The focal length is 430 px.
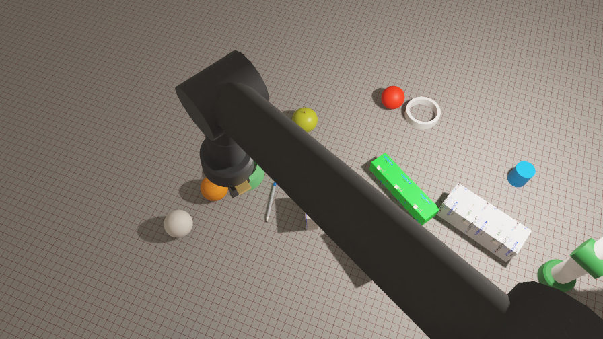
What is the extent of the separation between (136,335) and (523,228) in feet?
2.932

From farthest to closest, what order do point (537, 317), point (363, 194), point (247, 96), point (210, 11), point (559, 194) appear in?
point (210, 11)
point (559, 194)
point (247, 96)
point (363, 194)
point (537, 317)

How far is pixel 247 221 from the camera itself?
1069 millimetres

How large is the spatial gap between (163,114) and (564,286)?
3.559 ft

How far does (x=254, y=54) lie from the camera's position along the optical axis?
4.339 ft

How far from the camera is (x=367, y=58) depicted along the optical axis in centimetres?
130.4

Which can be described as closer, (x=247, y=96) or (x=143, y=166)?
(x=247, y=96)

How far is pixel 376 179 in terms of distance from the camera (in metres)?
1.115

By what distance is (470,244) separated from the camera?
1030mm

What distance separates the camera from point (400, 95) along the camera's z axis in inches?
45.95

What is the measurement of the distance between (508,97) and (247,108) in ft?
3.443

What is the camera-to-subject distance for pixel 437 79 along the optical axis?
1.263 m

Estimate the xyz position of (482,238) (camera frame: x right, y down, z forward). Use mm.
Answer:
(419, 159, 1001)

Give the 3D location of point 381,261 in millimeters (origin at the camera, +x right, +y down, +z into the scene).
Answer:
(53, 60, 285)

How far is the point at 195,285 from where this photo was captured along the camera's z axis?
998 mm

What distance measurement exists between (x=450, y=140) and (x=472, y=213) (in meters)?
0.245

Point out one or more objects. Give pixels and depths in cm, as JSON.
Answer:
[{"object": "cylinder", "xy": [521, 174], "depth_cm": 105.2}, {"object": "ball", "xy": [178, 223], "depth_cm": 100.3}, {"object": "box", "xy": [484, 222], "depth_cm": 98.5}]

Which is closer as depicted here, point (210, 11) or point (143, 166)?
point (143, 166)
